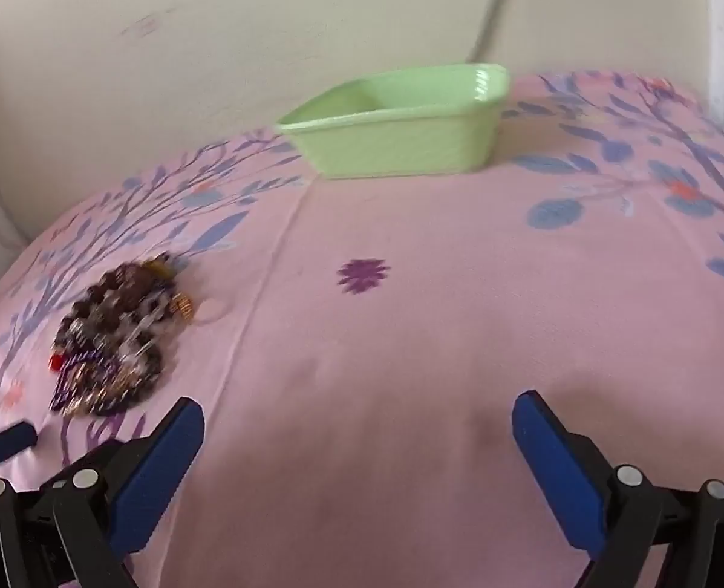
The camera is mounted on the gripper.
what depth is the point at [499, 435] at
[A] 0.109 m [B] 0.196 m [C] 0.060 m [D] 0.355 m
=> [A]
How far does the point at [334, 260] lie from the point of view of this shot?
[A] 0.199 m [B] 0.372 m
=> [A]
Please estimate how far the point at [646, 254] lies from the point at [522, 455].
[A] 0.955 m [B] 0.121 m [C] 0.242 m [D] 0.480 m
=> [B]
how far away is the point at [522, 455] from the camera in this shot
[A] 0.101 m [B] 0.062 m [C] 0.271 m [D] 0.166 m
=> [A]
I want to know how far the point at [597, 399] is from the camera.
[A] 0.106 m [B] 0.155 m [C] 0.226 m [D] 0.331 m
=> [A]
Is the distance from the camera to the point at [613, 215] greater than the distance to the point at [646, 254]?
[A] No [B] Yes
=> [B]
